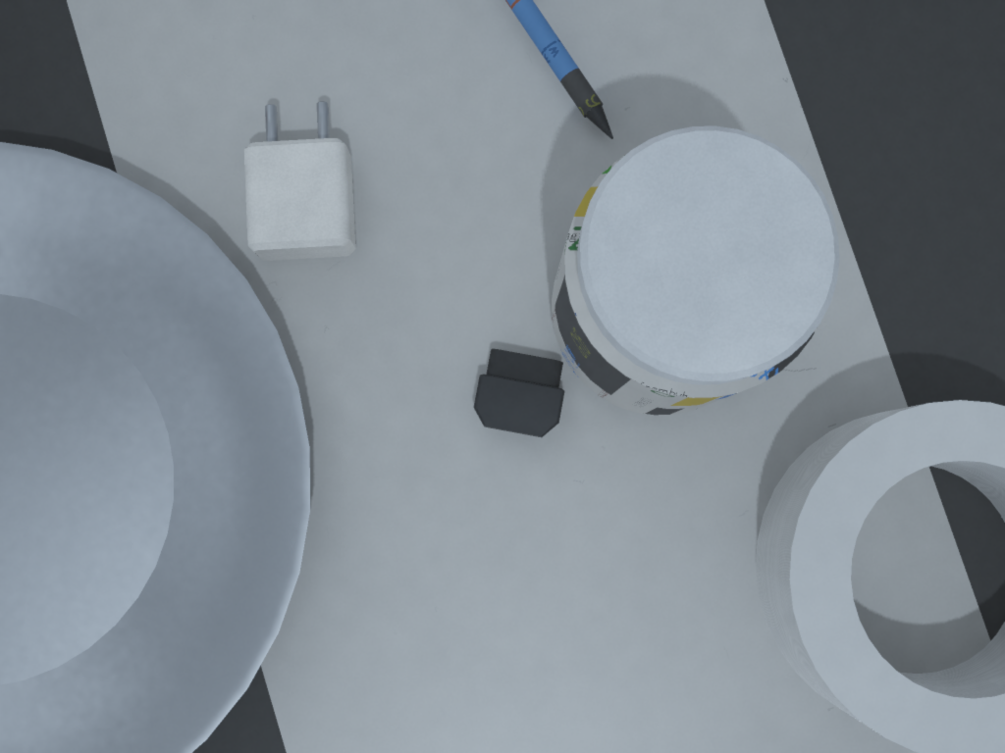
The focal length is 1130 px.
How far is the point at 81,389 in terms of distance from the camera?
41.2cm

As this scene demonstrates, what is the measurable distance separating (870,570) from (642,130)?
0.603 ft

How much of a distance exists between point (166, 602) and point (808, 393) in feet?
0.805

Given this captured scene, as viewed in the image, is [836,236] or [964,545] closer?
[836,236]

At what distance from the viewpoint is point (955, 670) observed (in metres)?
0.403

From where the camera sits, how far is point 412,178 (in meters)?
0.425

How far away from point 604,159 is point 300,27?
12.6 centimetres

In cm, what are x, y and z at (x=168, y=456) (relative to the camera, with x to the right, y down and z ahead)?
(-12.2, 2.9, 41.0)

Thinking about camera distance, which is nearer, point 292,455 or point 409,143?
point 292,455

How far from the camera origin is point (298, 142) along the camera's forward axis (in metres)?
0.402

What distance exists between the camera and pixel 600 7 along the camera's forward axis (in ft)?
1.416

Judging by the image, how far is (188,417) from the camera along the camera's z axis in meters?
0.408

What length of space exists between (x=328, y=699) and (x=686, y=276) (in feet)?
0.675

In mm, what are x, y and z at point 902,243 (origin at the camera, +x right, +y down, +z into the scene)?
(151, -50, 425)

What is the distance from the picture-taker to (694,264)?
314 mm

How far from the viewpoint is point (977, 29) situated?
43.3 centimetres
